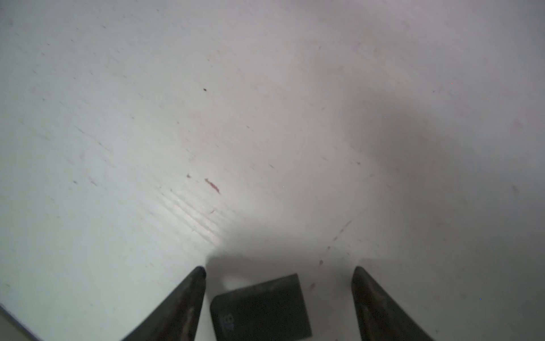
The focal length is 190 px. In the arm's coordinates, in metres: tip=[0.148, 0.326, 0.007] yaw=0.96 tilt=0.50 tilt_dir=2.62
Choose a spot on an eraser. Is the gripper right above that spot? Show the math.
Eraser: at (261, 307)
Spot straight below the gripper: (275, 278)
Offset right in the image ≈ -0.007 m
Offset up in the image ≈ -0.010 m
Image right, in the arm's axes = (cos(yaw), sin(yaw)) = (cos(0.96), sin(0.96)) = (0.574, 0.819)
Image up, in the arm's axes = (-sin(yaw), cos(yaw)) = (-0.819, 0.574)
Move = offset right · image right + offset up · image up = -0.007 · (0.574, 0.819) + (-0.010) · (-0.819, 0.574) = (0.004, -0.011) m
New position = tip + move = (0.148, 0.326) + (0.004, -0.011) = (0.152, 0.315) m
Length of the move = √(0.004² + (-0.011)²) = 0.012 m
Lined up (within 0.02 m)? 0.012 < 0.02, so yes
